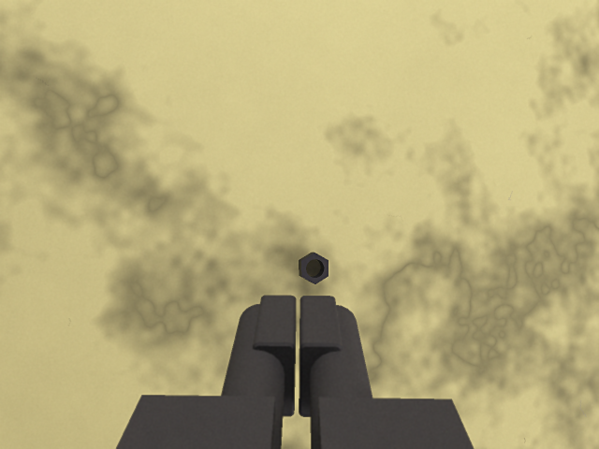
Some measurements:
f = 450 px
Q1. does the nut seen at 322,271 exceed 12 cm in distance from the camera
Yes or no?
A1. yes

Q2. what is distance of point 304,137 to the camera
Answer in cm.
A2. 21.6 cm

Q3. Checking: how far is point 140,220 from my camera right now? Answer in cm.
A3. 20.1 cm

Q4. How much distance separates the camera from point 95,192? Answer in cm.
A4. 19.7 cm

Q5. Need depth of point 155,322 from the camera. Answer in cm.
A5. 20.1 cm

